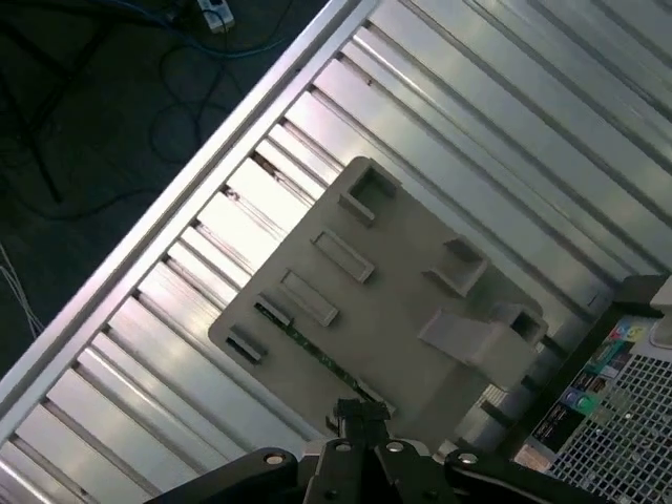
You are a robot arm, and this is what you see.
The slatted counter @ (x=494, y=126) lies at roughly 37.6 cm from the camera.
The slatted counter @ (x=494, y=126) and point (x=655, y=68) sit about 16.2 cm from each other.
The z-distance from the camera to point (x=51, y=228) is 116.1 cm.
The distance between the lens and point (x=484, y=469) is 10.9 cm.
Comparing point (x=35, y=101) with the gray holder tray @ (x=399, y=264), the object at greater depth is point (x=35, y=101).
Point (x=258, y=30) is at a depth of 120.2 cm.
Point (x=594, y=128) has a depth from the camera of 37.7 cm.
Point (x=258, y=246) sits 36.5 cm from the camera.
